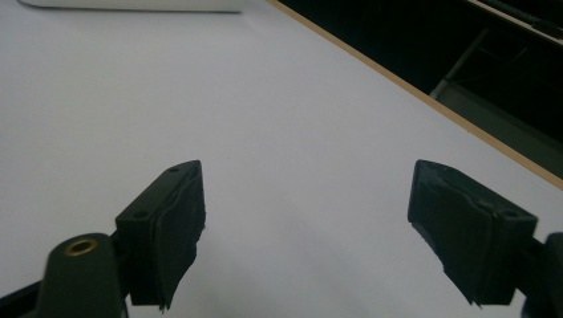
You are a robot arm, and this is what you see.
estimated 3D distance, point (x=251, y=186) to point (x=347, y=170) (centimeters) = 8.7
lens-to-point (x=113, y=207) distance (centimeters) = 15.2
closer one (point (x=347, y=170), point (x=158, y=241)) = point (x=158, y=241)
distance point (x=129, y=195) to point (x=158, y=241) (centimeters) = 11.2
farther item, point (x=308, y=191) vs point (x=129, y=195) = point (x=308, y=191)
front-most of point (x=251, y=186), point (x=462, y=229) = point (x=462, y=229)
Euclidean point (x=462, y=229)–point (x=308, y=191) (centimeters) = 13.4
